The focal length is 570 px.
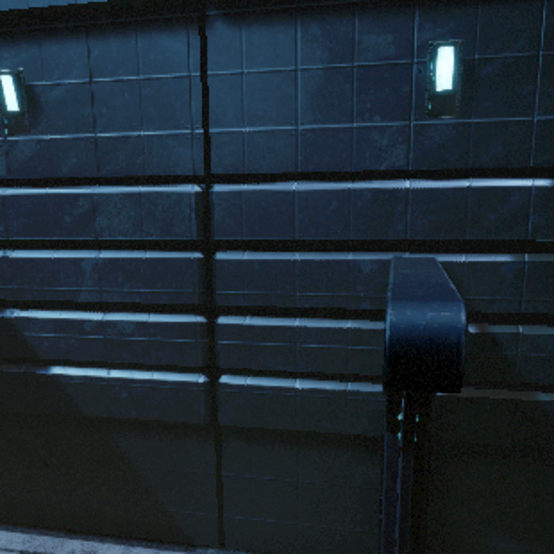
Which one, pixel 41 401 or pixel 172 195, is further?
pixel 41 401

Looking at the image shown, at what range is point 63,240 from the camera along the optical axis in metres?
8.73

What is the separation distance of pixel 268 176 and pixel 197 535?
234 inches

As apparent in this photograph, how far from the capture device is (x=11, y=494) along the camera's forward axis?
983 centimetres

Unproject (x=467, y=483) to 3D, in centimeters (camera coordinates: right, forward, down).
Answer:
(279, 816, 306)

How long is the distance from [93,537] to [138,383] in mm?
3168

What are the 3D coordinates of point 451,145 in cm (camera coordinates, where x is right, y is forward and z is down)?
(226, 765, -166)

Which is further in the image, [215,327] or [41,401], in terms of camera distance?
[41,401]

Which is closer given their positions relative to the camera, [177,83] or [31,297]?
[177,83]

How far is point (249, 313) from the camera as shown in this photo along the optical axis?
8497mm

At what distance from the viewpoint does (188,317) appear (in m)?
8.54

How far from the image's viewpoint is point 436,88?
756cm

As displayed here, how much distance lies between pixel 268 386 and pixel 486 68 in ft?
16.8

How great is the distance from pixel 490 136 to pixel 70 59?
5.93 meters

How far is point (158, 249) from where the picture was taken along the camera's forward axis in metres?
8.65

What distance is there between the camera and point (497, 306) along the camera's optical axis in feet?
24.9

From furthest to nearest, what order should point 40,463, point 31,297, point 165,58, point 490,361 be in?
point 40,463 > point 31,297 > point 165,58 > point 490,361

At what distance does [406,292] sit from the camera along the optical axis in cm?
480

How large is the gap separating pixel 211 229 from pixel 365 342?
2.71 meters

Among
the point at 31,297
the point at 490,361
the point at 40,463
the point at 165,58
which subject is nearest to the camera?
the point at 490,361

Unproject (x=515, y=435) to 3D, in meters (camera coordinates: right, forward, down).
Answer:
(3.29, 7.73, 2.21)

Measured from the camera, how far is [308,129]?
8.00 meters

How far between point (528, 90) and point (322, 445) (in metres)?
5.58
